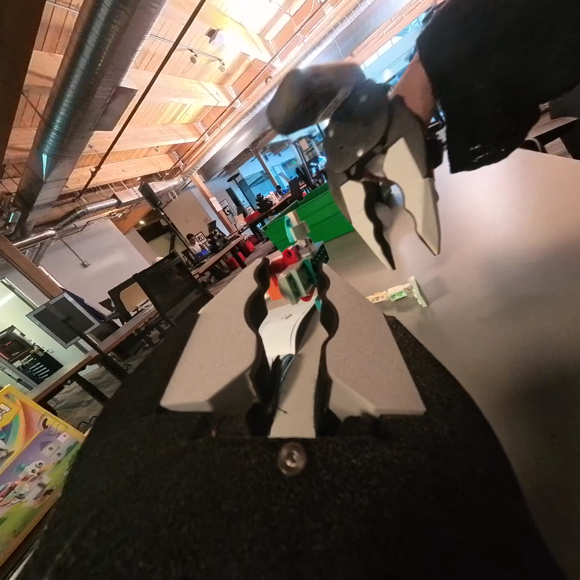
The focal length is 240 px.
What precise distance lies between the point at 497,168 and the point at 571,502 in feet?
1.50

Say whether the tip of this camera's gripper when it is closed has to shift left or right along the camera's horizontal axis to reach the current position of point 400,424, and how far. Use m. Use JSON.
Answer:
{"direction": "right", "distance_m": 0.027}

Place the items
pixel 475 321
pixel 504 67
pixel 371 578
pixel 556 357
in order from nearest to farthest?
pixel 371 578 < pixel 556 357 < pixel 475 321 < pixel 504 67

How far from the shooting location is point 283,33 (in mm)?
4362

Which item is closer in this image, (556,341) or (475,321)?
(556,341)

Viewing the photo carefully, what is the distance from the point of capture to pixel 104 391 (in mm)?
3589

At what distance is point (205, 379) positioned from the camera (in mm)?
70

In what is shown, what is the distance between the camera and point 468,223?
0.979ft

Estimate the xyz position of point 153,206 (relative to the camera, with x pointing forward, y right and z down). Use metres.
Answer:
(3.102, -1.738, -1.069)

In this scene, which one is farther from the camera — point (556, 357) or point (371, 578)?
point (556, 357)

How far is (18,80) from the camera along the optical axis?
212.3 centimetres

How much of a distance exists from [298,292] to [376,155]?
0.18 m

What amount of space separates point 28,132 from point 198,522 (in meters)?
4.96

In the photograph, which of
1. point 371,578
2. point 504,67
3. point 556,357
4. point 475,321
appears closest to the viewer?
point 371,578

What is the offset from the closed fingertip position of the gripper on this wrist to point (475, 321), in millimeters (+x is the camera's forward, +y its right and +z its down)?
(28, 138, 38)

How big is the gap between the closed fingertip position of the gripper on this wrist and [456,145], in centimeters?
23.4

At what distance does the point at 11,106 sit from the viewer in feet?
7.53

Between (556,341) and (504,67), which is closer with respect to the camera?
(556,341)

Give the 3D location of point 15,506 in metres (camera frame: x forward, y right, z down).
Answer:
(0.271, -0.306, 0.241)

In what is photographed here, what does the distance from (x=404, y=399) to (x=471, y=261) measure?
0.766 ft

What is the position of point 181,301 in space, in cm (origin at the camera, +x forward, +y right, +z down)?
(214.9, -95.9, 10.0)

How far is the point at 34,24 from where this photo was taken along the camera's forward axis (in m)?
1.83

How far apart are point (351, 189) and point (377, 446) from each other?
9.60 inches

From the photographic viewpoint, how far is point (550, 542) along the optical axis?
8.8 cm

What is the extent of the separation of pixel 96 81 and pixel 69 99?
1.206 ft

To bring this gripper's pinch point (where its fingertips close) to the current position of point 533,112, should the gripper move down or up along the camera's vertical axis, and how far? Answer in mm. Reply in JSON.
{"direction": "up", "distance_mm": 149}

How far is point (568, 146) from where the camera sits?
613 millimetres
